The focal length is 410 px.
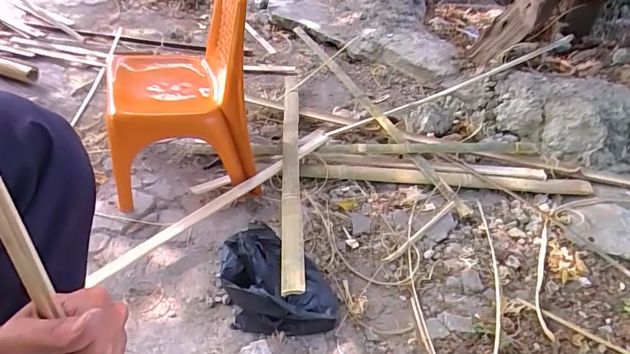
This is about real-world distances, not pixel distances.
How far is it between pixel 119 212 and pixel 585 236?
0.976 metres

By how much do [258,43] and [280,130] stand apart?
0.537 m

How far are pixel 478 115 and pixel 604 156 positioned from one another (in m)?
0.307

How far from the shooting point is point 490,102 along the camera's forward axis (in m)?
1.124

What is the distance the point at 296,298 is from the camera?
719mm

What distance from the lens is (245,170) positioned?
91.7cm

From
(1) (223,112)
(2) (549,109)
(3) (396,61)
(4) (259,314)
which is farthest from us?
(3) (396,61)

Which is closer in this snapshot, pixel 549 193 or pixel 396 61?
pixel 549 193

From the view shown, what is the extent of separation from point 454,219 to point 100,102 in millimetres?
1016

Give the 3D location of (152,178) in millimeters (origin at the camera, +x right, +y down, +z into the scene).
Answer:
(-389, 4, 995)

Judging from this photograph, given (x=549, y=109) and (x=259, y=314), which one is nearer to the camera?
(x=259, y=314)

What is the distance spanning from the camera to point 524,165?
97.6 cm

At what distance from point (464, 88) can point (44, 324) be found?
1.137m

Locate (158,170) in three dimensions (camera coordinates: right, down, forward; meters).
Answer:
(-0.387, -0.016, 1.024)

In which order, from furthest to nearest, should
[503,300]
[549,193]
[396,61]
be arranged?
[396,61] → [549,193] → [503,300]

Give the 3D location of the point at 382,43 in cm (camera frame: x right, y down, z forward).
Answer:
(22.5, -44.6, 138.5)

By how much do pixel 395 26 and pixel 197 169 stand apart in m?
0.871

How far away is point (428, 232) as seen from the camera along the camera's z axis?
2.783 feet

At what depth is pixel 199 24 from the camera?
5.716ft

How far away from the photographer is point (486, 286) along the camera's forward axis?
77.0 centimetres

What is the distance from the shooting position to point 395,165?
0.990 metres

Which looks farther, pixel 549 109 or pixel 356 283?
pixel 549 109

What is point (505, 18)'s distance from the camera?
1.160 m
